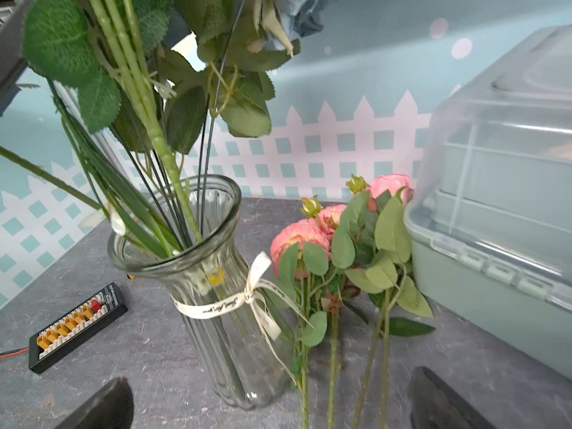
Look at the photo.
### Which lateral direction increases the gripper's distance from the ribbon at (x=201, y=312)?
Right

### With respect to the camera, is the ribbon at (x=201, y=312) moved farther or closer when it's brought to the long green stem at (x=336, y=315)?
Farther

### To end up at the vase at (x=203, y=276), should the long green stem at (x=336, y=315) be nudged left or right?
Left

